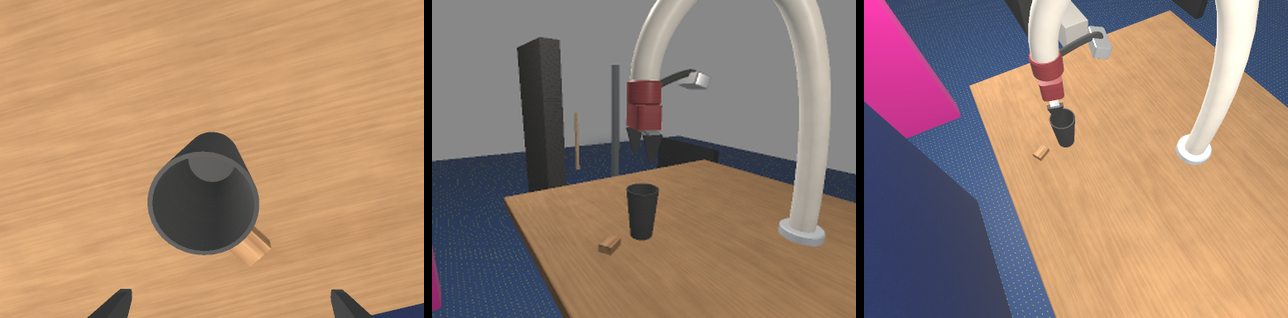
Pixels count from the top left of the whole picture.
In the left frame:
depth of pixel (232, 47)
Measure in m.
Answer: 0.296 metres
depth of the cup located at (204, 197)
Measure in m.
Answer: 0.296 metres
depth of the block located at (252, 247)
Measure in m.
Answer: 0.327 metres
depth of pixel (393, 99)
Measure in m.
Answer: 0.300 metres
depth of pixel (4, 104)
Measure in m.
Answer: 0.319 metres
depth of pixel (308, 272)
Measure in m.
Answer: 0.350 metres
